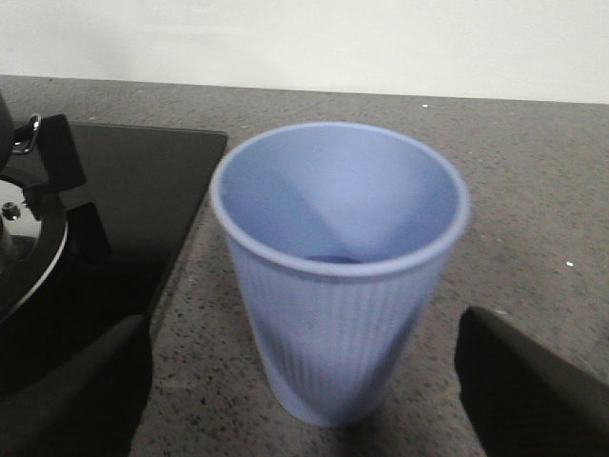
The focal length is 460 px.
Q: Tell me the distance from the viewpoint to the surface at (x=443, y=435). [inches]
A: 7.8 inches
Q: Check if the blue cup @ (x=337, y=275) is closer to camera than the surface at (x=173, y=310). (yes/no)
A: yes
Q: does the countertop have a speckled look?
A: yes, it's covered in little light specks.
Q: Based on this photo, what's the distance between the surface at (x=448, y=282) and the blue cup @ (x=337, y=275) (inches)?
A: 6.4 inches
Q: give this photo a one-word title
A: cup
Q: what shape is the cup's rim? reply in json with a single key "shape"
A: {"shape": "round"}
